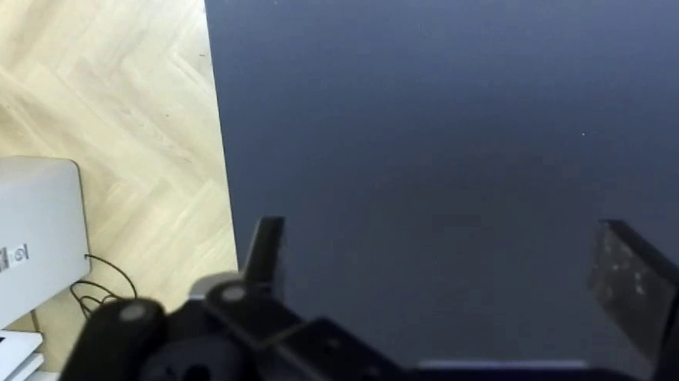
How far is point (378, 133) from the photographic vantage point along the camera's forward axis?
0.56m

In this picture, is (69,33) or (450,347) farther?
(69,33)

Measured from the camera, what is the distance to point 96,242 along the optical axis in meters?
1.54

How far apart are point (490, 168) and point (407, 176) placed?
0.262 ft

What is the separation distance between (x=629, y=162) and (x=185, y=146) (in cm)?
109.9

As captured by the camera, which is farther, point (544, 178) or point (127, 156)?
point (127, 156)

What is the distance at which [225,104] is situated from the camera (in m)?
0.58

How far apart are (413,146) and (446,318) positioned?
0.612 feet

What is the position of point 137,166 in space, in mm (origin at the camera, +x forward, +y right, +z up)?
(1445, -516, 63)

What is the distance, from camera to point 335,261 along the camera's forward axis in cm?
60.6

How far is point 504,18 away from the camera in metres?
0.51

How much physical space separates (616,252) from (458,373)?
2.92 inches

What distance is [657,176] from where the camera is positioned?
1.695 ft

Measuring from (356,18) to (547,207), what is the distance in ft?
0.84

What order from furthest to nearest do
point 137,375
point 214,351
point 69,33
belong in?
point 69,33 → point 214,351 → point 137,375

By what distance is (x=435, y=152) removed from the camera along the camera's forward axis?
55.3 cm

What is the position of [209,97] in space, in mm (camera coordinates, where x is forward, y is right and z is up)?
(1351, -311, 224)

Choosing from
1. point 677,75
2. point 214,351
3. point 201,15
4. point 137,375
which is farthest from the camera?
point 201,15

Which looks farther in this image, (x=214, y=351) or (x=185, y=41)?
(x=185, y=41)

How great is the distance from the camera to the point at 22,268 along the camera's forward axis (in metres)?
1.31

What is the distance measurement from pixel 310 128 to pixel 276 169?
0.06 metres

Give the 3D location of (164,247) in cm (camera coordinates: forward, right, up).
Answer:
(149.2, -45.9, -14.9)

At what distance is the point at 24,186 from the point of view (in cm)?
131.5
